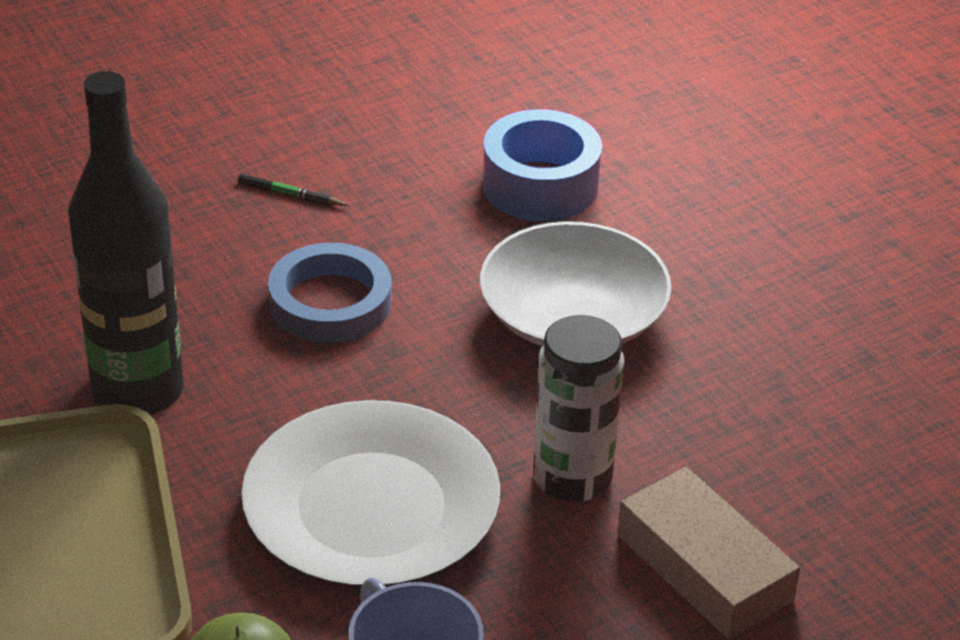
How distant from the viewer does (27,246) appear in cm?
187.6

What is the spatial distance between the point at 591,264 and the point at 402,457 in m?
0.286

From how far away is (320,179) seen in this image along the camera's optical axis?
196.1 cm

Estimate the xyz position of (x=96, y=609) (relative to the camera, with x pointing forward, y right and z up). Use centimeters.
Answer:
(155.4, -28.2, -21.3)

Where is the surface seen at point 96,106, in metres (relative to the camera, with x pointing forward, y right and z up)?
(1.542, -0.280, 0.156)

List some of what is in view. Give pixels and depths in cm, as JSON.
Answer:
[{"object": "pencil", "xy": [289, 190], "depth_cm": 193.5}, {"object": "bowl", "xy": [574, 279], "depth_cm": 185.4}]

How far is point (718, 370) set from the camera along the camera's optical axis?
1775 mm

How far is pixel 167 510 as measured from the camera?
5.293 feet

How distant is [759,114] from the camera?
205.8 centimetres

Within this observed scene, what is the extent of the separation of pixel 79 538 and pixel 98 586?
0.173 feet

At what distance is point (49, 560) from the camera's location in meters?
1.589

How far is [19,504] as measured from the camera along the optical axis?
1.632 meters

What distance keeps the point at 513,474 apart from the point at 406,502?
0.092 m

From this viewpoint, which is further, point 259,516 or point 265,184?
point 265,184

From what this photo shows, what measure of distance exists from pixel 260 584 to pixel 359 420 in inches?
6.99

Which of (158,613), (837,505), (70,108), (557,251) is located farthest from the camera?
(70,108)

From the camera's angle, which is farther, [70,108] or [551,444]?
[70,108]

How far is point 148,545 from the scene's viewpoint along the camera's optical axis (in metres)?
1.603
